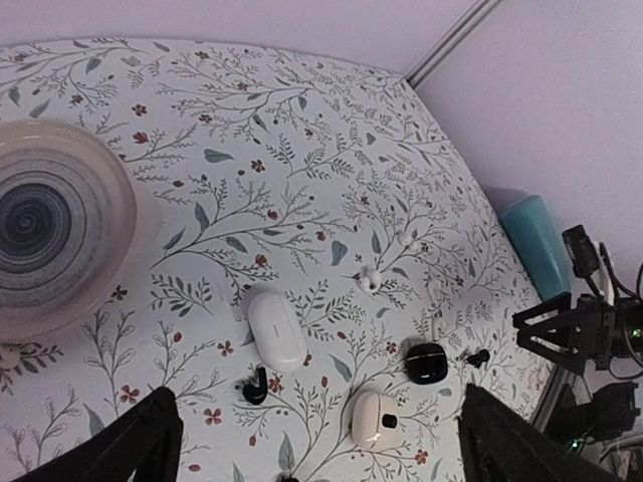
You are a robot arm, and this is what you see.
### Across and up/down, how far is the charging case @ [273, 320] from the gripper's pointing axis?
To center the charging case @ [273, 320] on the tool axis, the gripper moves 3.5 cm to the left and 8.2 cm down.

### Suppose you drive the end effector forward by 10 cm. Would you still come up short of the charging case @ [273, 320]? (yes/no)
Yes

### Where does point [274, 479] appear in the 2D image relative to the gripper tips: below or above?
In the 2D image, point [274, 479] is below the gripper tips.

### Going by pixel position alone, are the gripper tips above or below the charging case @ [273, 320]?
The gripper tips appear below the charging case @ [273, 320] in the shot.

